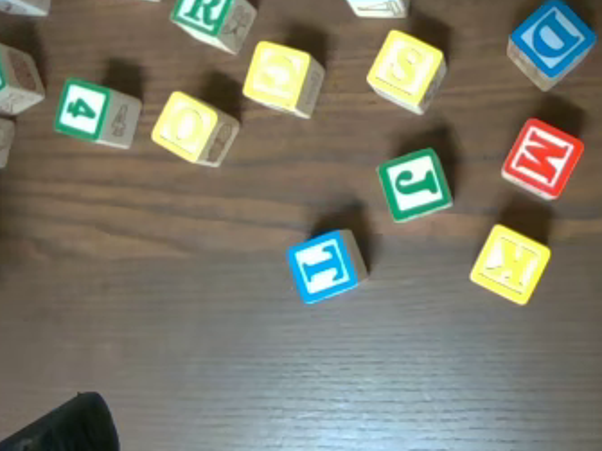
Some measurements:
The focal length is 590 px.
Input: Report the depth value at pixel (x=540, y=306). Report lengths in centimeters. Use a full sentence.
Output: Measured from the camera, pixel (x=540, y=306) is 29.4 centimeters away.
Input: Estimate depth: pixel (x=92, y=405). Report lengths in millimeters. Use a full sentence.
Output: The range from the camera to pixel (x=92, y=405) is 97 millimeters.
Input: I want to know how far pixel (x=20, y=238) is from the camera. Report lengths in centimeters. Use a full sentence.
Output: Pixel (x=20, y=238) sits 38.9 centimeters from the camera.
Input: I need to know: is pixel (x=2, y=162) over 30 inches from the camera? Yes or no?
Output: no
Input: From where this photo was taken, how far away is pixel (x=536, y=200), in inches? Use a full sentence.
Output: The distance from the camera to pixel (x=536, y=200) is 11.6 inches.
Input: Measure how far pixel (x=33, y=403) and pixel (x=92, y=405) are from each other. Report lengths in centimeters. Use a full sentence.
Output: Pixel (x=33, y=403) and pixel (x=92, y=405) sit about 32.7 centimeters from each other.
